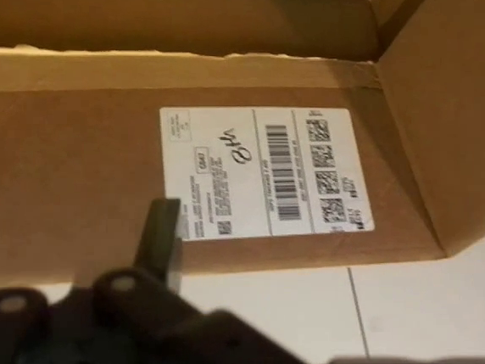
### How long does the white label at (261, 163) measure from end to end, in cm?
approximately 13.4 cm

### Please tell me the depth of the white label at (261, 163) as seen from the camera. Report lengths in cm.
approximately 41.4 cm

